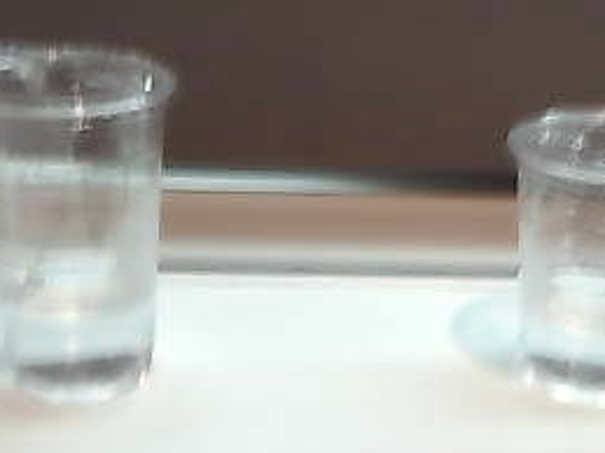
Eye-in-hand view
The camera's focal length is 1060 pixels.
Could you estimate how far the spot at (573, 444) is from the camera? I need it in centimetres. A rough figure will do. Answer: 47 centimetres from the camera.
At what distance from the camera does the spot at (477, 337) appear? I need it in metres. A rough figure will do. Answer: That's 0.56 metres.
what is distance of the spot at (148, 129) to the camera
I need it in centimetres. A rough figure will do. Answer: Somewhere near 47 centimetres.
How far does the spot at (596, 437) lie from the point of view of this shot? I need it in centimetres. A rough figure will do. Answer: About 47 centimetres from the camera.
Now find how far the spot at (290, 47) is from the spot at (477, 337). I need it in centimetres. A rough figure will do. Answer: About 25 centimetres, straight-line.
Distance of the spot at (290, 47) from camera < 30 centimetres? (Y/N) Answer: N
